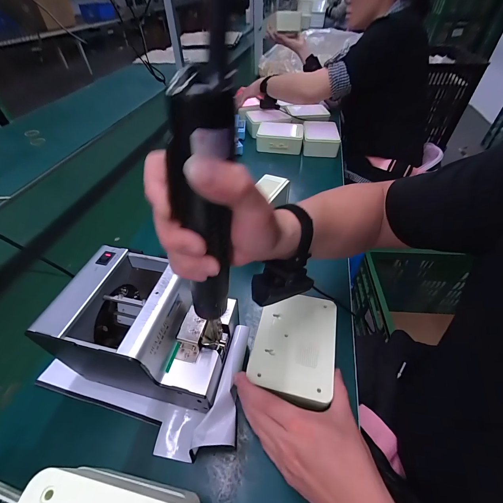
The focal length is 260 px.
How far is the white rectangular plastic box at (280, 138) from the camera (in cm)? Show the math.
Edges: (256, 138), (303, 138)
True size ≈ 15.2 cm
Size in pixels = 303 − 256 = 47 px
Distance = focal length × true size ÷ size in pixels = 260 × 15.2 ÷ 47 = 84.1 cm
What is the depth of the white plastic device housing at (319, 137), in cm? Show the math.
Edges: (303, 139), (340, 139)
True size ≈ 12.0 cm
Size in pixels = 340 − 303 = 37 px
Distance = focal length × true size ÷ size in pixels = 260 × 12.0 ÷ 37 = 84.3 cm
